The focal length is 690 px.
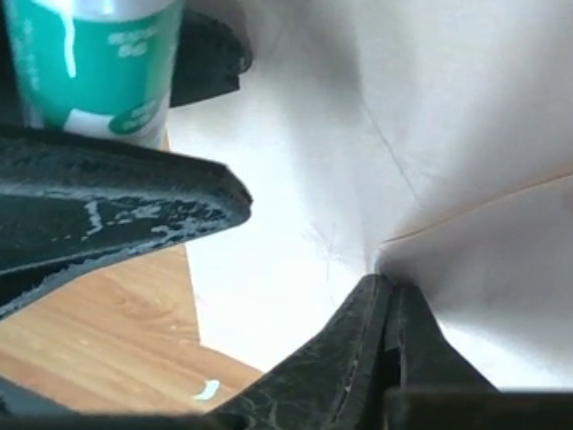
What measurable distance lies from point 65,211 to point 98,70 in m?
0.023

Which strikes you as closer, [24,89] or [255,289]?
[24,89]

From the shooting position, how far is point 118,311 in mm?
250

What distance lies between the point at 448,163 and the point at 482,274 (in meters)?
0.028

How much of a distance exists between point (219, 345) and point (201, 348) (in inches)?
0.63

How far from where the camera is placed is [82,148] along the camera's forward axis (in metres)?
0.094

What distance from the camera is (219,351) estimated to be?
22.7cm

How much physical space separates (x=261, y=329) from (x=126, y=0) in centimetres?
13.4

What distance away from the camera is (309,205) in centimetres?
14.2

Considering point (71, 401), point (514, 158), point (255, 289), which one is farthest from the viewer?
point (71, 401)

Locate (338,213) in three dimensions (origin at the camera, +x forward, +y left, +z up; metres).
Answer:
(0.139, -0.011, 0.000)

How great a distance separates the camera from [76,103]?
0.293 ft

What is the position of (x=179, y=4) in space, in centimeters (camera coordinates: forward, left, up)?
(8.2, 1.2, 2.4)

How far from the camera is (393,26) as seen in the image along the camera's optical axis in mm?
99

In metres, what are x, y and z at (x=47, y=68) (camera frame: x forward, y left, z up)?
(0.085, 0.026, 0.017)

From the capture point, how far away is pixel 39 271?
0.377 ft

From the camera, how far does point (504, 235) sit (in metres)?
0.117

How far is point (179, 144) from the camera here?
0.151 m

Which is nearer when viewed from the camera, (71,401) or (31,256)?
(31,256)

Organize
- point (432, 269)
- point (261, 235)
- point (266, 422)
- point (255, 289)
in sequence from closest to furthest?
point (266, 422), point (432, 269), point (261, 235), point (255, 289)

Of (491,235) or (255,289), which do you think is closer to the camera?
(491,235)

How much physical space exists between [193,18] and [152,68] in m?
0.027

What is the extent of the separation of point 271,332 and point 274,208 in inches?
2.23
